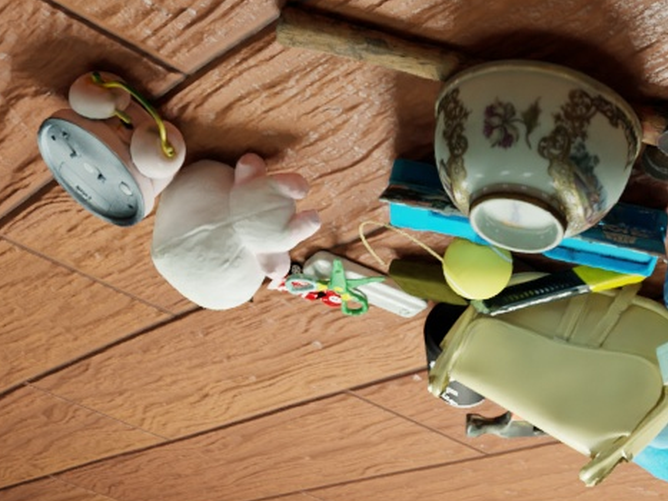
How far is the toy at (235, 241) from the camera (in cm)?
120.1
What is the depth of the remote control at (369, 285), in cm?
138.2
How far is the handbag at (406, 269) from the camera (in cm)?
127.3
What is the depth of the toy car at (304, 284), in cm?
140.6
